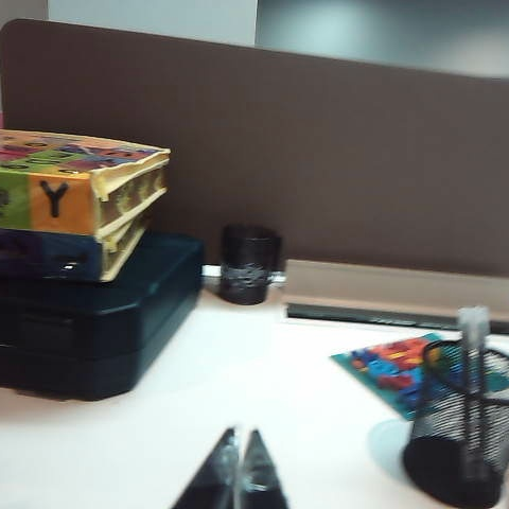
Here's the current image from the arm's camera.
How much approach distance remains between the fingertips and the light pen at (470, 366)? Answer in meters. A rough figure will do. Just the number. 0.24
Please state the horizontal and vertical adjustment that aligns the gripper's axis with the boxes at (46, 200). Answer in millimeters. 200 left, then 79 down
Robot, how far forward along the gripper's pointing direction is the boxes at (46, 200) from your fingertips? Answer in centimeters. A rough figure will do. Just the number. 32
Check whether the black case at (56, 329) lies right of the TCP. No
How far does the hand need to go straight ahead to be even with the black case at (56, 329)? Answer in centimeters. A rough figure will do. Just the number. 26
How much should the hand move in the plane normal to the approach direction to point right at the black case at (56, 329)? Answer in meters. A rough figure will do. 0.19 left, then 0.18 down
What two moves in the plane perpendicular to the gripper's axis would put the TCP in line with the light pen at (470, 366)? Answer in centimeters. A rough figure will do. 16 right, then 19 down
